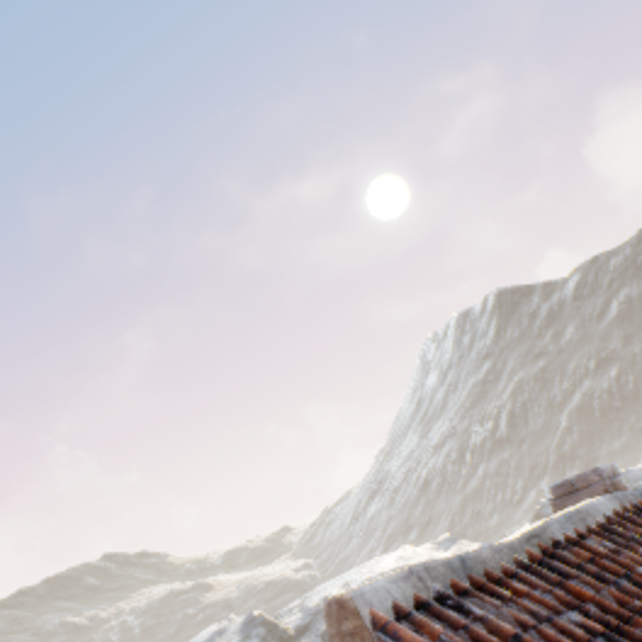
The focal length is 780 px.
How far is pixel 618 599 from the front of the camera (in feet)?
15.0

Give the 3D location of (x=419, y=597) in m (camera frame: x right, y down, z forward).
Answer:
(0.50, 1.45, 3.88)

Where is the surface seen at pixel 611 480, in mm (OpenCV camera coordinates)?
(2667, 1607, 7586)

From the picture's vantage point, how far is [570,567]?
16.1 ft

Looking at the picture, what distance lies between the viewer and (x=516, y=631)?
378 centimetres

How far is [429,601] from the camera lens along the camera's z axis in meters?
3.86

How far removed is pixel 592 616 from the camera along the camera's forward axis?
4270 millimetres

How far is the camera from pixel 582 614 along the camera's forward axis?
4293 millimetres

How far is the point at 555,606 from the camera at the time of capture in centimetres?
423

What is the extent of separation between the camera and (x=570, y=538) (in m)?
5.34

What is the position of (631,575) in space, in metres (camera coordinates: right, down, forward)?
(1.90, 1.64, 4.92)

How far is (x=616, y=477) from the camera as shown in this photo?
7.70 m
